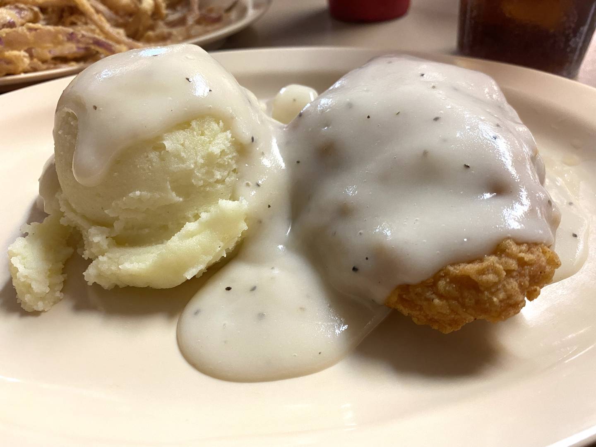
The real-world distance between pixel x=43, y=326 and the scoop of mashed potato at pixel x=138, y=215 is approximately 47 mm.
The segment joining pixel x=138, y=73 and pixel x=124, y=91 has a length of 8 mm.
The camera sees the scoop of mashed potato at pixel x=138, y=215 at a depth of 227 mm.
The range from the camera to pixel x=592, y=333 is 207 mm.
